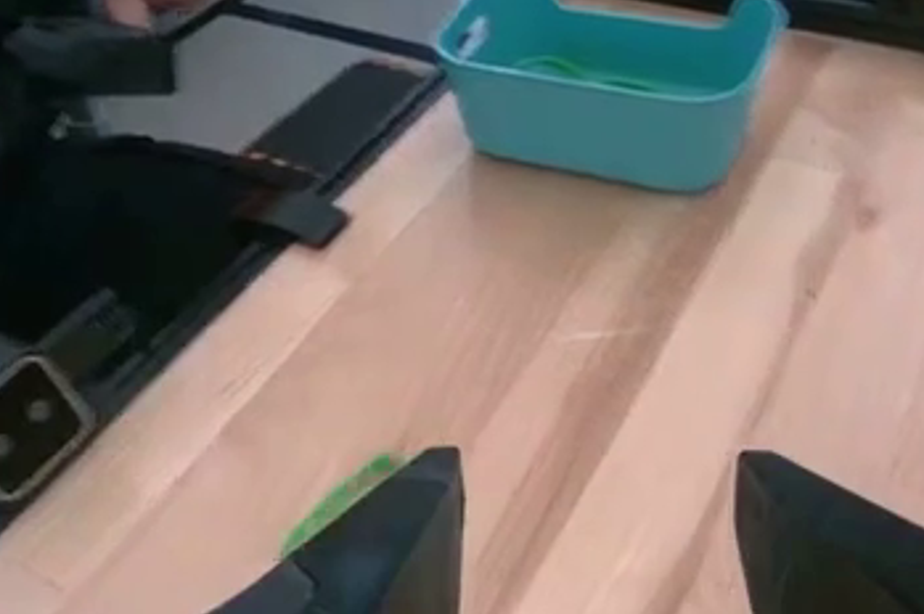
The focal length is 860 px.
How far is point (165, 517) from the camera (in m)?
0.31
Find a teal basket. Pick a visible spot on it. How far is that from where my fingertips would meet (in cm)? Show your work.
Where the fingertips would meet: at (601, 488), depth ≈ 10.9 cm
Teal basket: at (607, 96), depth ≈ 37.2 cm
Ahead = object depth − fingertip depth = 37.2 − 10.9 = 26.3 cm
Right of the fingertips ≈ 2.8 cm
Down from the fingertips ≈ -12.6 cm
Distance = √(ahead² + right² + down²) = √(26.3² + 2.8² + (-12.6)²) = 29.3 cm
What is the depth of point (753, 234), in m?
0.39
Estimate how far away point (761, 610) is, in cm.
9.5
